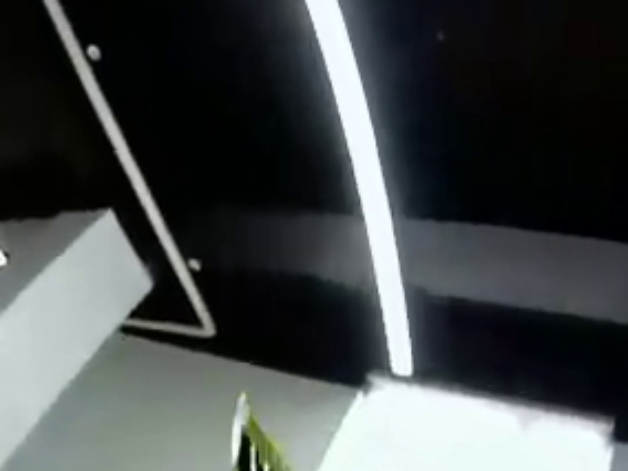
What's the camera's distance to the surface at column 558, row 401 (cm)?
256.9cm

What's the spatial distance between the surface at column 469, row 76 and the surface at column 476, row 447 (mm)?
1975mm

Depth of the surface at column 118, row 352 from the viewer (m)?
3.493m

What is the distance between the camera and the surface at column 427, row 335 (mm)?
2730mm

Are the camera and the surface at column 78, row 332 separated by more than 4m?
nope

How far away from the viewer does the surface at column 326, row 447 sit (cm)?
259.4cm

